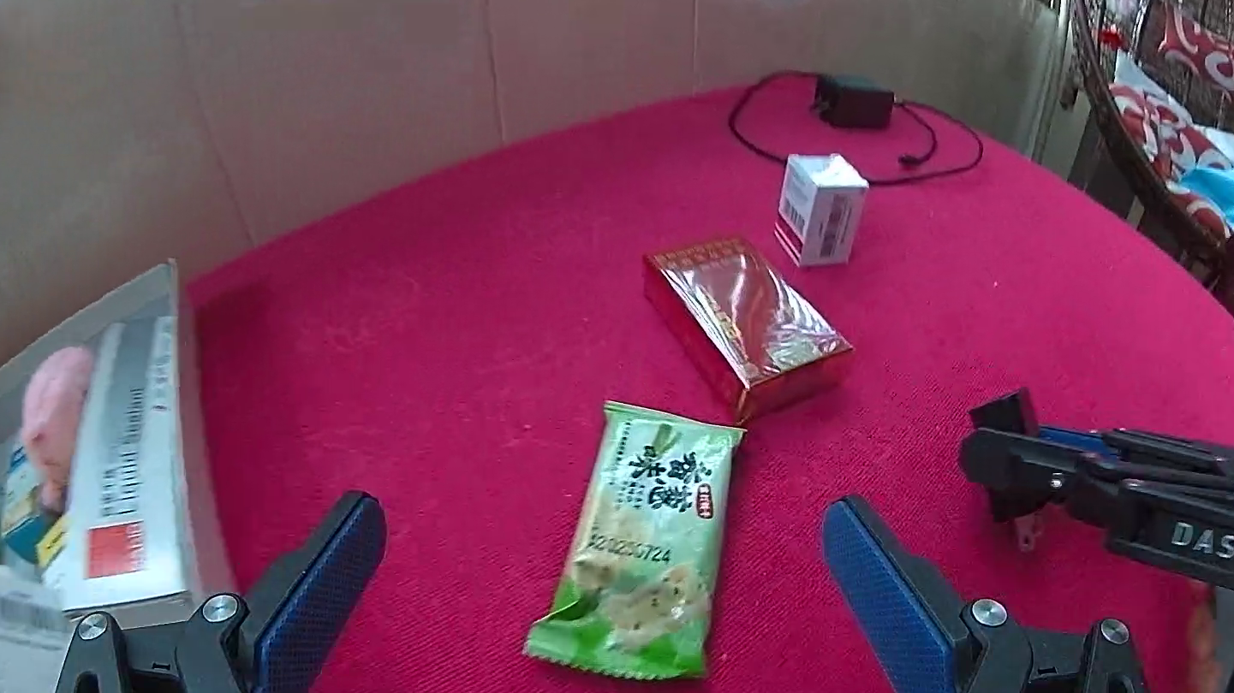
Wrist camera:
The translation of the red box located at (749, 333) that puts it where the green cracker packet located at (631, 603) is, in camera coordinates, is 4.7 cm to the left, 7.8 cm down and 5.6 cm back.
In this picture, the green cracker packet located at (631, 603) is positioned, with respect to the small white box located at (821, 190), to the left.
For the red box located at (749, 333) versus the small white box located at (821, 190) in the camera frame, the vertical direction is down.
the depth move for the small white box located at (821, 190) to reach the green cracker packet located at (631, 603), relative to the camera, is closer
